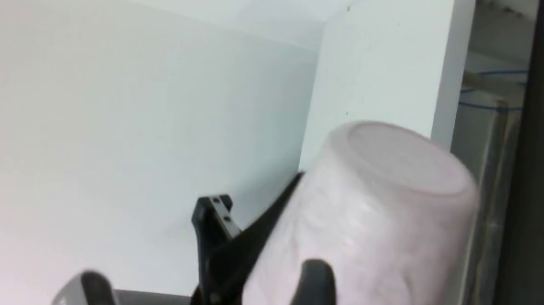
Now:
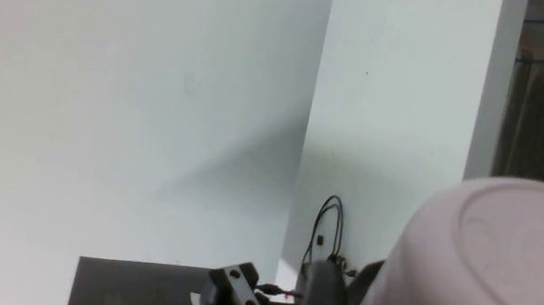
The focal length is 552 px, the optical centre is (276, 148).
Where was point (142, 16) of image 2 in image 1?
[150, 72]
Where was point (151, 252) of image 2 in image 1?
[154, 289]
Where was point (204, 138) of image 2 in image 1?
[204, 181]
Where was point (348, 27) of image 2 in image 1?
[332, 78]
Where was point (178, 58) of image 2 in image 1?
[181, 108]
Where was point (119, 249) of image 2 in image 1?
[124, 286]
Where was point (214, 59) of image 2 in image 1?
[213, 109]
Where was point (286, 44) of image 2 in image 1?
[279, 96]
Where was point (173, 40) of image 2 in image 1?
[177, 92]
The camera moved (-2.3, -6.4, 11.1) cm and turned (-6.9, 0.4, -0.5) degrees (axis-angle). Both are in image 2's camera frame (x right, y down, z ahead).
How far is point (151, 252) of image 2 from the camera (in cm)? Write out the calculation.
Match in image 1: (154, 289)
Lens distortion: small
With the camera's turn undone = (154, 289) rotated by (6.9, -0.4, 0.5) degrees = (152, 219)
Shift in y = 219 - 252 = -33 px
Pixels from centre = 219 - 148 = 71 px
Depth = (focal length * move down - pixels from centre * move ahead) / shift = (552 * (-6.4) - 71 * 11.1) / (-33) = (-3532.8 - 788.1) / (-33) = -4320.9 / (-33) = 130.9 cm
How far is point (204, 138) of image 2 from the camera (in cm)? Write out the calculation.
Match in image 1: (204, 181)
Lens distortion: small
With the camera's turn undone = (204, 181) rotated by (6.9, -0.4, 0.5) degrees = (200, 114)
Shift in y = 114 - 138 = -24 px
Pixels from centre = 114 - 148 = -34 px
Depth = (focal length * move down - pixels from centre * move ahead) / shift = (552 * (-6.4) - (-34) * 11.1) / (-24) = (-3532.8 - (-377.4)) / (-24) = -3155.4 / (-24) = 131.5 cm
